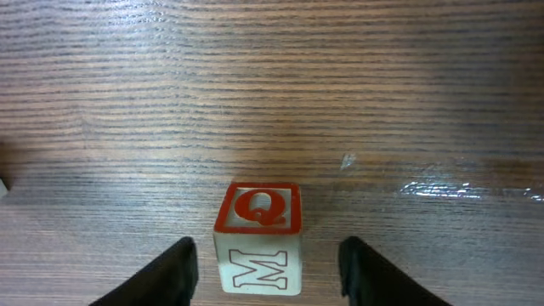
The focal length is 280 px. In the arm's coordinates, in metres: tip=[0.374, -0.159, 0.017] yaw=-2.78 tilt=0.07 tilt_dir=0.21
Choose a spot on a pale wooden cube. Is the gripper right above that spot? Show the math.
Pale wooden cube: at (257, 238)
Where the gripper would land: (269, 251)
Error right in the picture ≈ -0.003 m
Error up in the picture ≈ 0.009 m
Picture right, in the arm's axes = (cos(yaw), sin(yaw)) = (cos(-2.78), sin(-2.78)) = (-0.935, -0.354)
Picture up, in the arm's axes = (-sin(yaw), cos(yaw)) = (0.354, -0.935)
Move = error right × picture right + error up × picture up = -0.003 × (-0.935, -0.354) + 0.009 × (0.354, -0.935) = (0.006, -0.007) m
New position = tip + move = (0.374, -0.159) + (0.006, -0.007) = (0.380, -0.166) m
Distance to move = √(0.006² + (-0.007)²) = 0.009 m
Lined up (within 0.02 m)? 0.009 < 0.02, so yes
